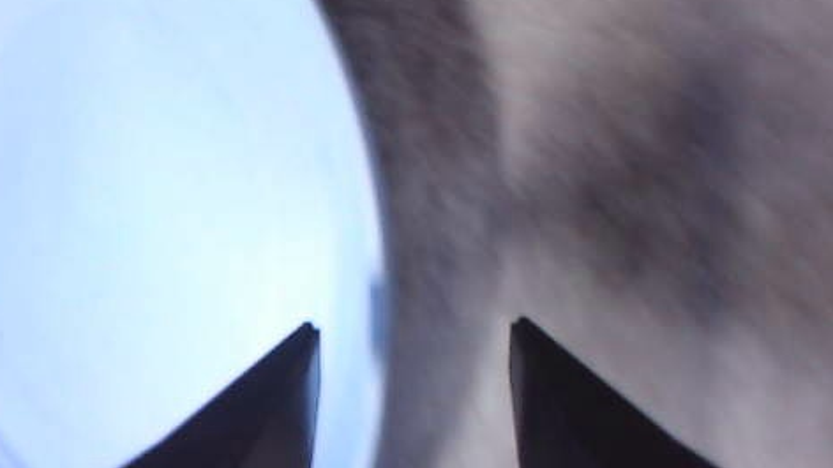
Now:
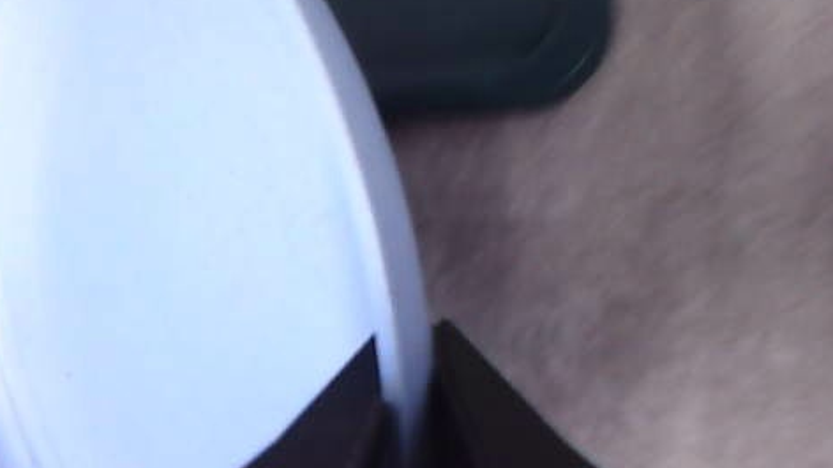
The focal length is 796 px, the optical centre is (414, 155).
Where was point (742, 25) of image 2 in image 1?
out of view
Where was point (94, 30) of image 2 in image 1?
out of view
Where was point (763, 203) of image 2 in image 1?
out of view
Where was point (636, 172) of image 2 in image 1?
out of view
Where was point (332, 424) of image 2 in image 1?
on the gripper
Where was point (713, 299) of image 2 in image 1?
out of view
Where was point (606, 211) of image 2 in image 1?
out of view
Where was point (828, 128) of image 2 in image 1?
out of view
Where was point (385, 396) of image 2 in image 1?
on the gripper
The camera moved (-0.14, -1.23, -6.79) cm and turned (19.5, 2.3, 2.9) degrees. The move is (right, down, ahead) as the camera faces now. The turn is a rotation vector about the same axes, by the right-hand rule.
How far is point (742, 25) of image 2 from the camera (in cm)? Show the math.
In image 1: out of view, so can't triangulate
Depth ≈ 19.1 cm
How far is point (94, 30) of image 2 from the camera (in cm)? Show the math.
In image 1: out of view, so can't triangulate
Depth ≈ 17.8 cm
